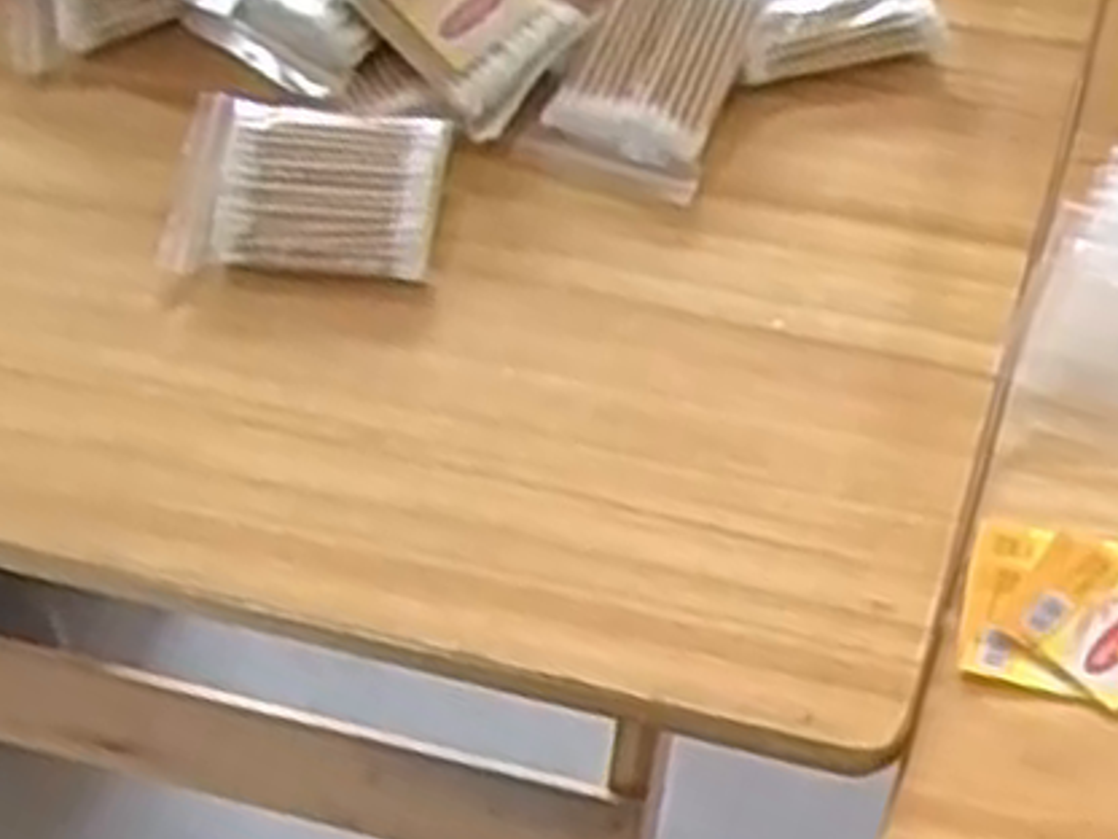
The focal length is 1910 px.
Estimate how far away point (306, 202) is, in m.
0.634
